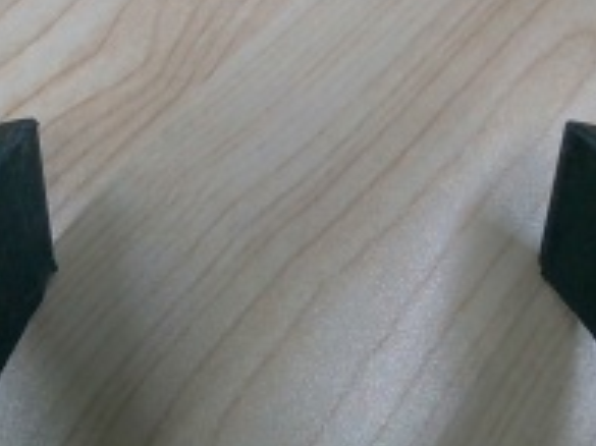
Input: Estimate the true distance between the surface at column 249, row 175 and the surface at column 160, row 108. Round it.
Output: Approx. 2 centimeters
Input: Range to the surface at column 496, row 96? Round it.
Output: Approx. 12 centimeters
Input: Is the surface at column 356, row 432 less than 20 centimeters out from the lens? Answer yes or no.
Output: Yes
